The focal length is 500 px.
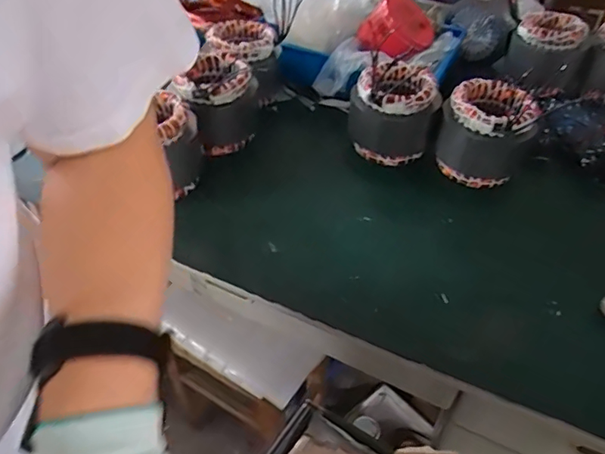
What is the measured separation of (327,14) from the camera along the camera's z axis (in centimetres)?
104.3

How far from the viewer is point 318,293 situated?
68.1 cm

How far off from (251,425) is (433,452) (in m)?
0.691

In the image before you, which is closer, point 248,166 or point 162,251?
point 162,251

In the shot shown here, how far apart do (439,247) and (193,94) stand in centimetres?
46.2

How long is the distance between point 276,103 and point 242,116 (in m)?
0.119

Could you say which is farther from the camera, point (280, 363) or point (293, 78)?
point (293, 78)

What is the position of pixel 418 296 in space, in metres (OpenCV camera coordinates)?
(0.163, 0.097, 0.694)

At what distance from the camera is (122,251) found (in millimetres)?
331

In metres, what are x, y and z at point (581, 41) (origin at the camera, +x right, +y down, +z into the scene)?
(0.538, -0.358, 0.949)

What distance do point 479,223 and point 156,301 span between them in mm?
599

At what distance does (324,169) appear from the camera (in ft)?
2.933

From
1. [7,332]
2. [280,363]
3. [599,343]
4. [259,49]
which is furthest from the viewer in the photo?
[259,49]

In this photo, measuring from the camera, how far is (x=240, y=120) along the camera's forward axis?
94.7cm

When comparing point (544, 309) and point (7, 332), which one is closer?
point (7, 332)

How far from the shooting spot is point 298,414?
453 millimetres

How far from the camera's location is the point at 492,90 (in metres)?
0.815

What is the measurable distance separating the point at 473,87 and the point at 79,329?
2.400ft

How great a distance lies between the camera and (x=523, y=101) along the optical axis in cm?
77.2

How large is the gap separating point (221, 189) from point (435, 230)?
0.356 metres

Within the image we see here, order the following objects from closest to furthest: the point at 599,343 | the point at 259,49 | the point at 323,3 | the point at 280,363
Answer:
1. the point at 599,343
2. the point at 280,363
3. the point at 259,49
4. the point at 323,3

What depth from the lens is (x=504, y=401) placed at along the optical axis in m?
0.574

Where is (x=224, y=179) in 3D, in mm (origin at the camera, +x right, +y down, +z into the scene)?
(-135, -82, 862)
